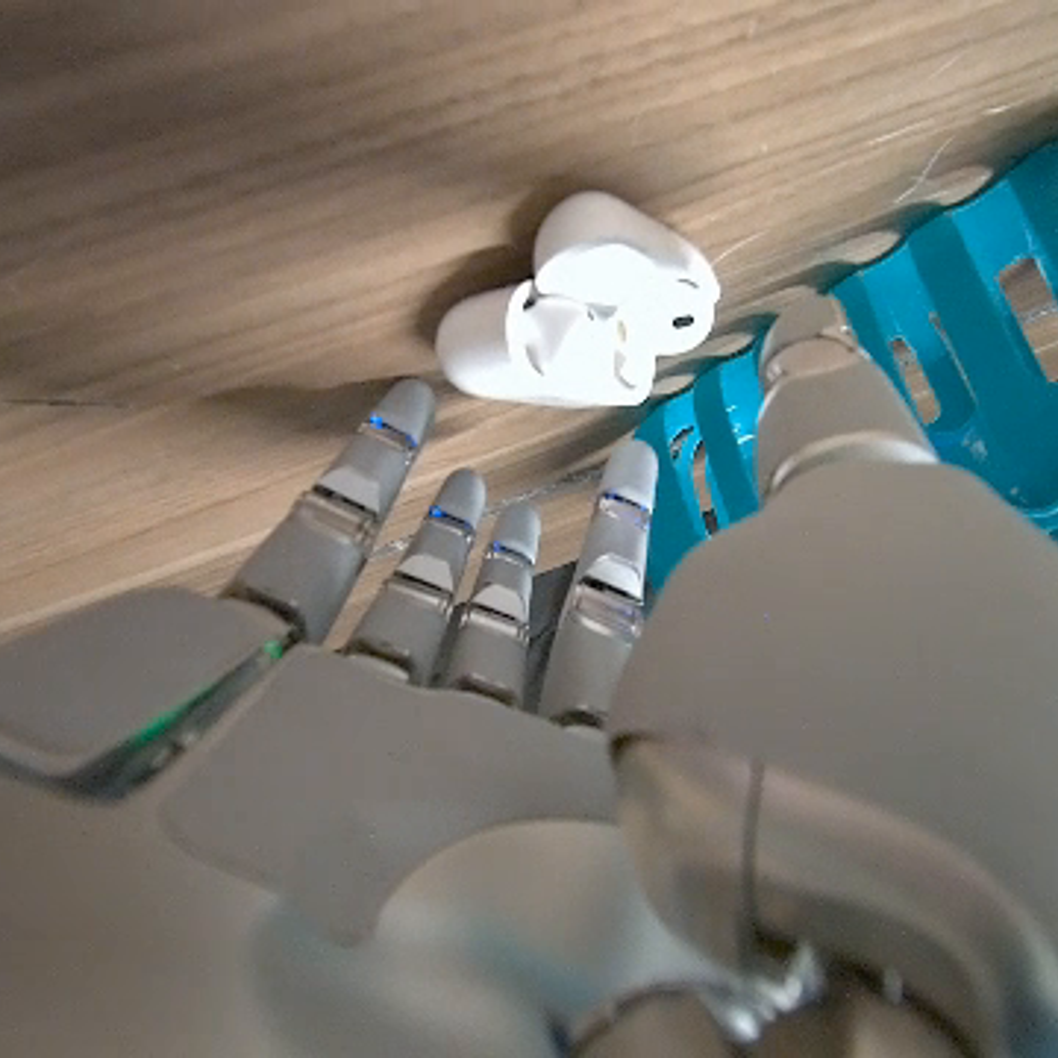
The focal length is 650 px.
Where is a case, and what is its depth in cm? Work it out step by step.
Pixel: (577, 304)
Edges: (533, 273), (651, 391)
Size in pixels = sqrt((651 - 533)**2 + (391 - 273)**2) = 167 px
True size ~ 3.5 cm
Depth = focal length * true size / size in pixels = 650 * 3.5 / 167 = 13.6 cm
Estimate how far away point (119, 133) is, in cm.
8.8
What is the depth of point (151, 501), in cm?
18.9
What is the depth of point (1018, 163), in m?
0.187
